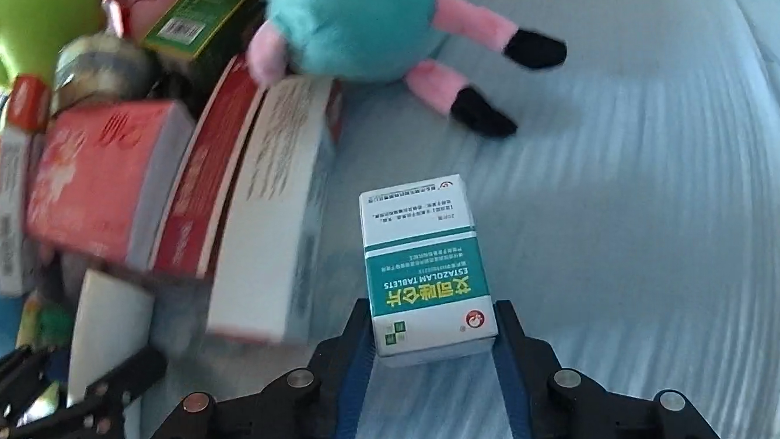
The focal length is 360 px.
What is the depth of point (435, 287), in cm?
10.8
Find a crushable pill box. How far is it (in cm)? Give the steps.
Position in the image: (427, 273)
Edges: (366, 282), (481, 259)
Size in pixels = sqrt((481 - 366)^2 + (282 - 259)^2) = 117 px
True size: about 3.7 cm
Distance = focal length * true size / size in pixels = 360 * 3.7 / 117 = 11.4 cm
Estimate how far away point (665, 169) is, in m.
0.15
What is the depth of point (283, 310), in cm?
12.2
